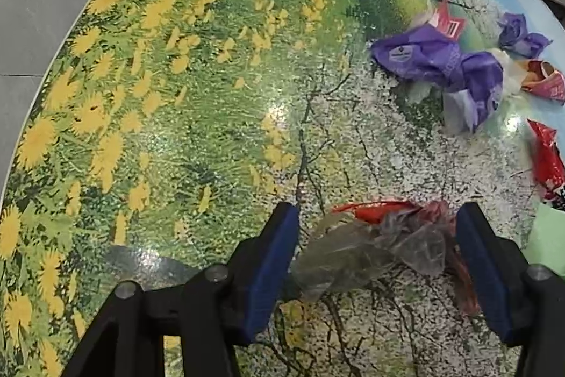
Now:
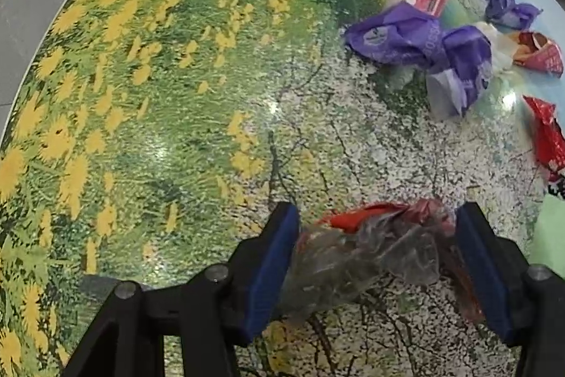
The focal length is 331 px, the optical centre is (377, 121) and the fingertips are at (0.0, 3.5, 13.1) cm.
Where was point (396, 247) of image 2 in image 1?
[410, 240]
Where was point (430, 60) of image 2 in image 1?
[448, 80]
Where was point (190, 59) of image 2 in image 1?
[228, 56]
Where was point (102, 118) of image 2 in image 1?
[140, 100]
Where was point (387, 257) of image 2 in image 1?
[402, 248]
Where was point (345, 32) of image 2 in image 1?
[371, 46]
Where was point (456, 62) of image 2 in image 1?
[471, 83]
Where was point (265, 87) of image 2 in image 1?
[298, 89]
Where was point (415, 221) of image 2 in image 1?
[428, 219]
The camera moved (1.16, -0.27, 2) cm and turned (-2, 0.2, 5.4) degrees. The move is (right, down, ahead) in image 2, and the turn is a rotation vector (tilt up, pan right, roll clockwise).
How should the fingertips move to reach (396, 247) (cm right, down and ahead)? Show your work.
In image 1: (410, 240)
Lens distortion: small
With the camera's turn undone = (410, 240) rotated by (2, -0.2, -5.4) degrees = (419, 224)
Parallax in x = 419 - 396 = 23 px
Pixels from centre = 419 - 377 = 42 px
Depth = (focal length * move right - pixels from centre * move ahead) / parallax = (331 * 1.16 - 42 * 2) / 23 = (383.96 - 84) / 23 = 299.96 / 23 = 13.0 cm
Right of the camera ~ 0.8 cm
Down from the camera ~ 5.2 cm
Offset = (right, down, depth) - fingertips = (0.8, 5.2, 13.0) - (0.0, 3.5, 13.1) = (0.8, 1.7, -0.1) cm
If I closed now, would that point be between the fingertips? maybe
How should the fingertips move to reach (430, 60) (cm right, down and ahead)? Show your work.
In image 1: (448, 80)
Lens distortion: too large to triangulate
Estimated depth ~ 18.9 cm
Right of the camera = (x - centre x) * depth / focal length = (430 - 377) * 18.9 / 331 = 3.0 cm
Down from the camera = (y - centre y) * depth / focal length = (60 - 121) * 18.9 / 331 = -3.5 cm
Offset = (right, down, depth) - fingertips = (3.0, -3.5, 18.9) - (0.0, 3.5, 13.1) = (3.0, -7.0, 5.8) cm
If I closed now, would that point be between the fingertips? no
